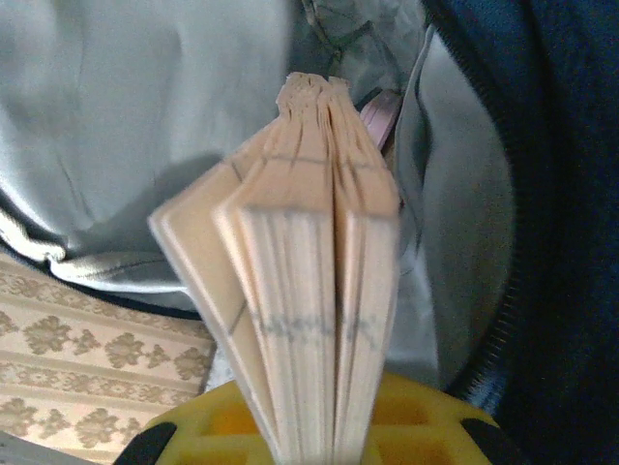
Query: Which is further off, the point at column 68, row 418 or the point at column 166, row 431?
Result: point at column 68, row 418
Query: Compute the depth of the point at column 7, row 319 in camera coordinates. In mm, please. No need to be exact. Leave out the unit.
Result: 645
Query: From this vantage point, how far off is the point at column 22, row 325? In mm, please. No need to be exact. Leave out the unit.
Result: 655
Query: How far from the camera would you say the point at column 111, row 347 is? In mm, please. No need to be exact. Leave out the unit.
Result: 725
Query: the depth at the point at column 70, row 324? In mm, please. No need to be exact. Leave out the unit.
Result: 693
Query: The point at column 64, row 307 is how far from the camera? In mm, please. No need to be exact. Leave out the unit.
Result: 693
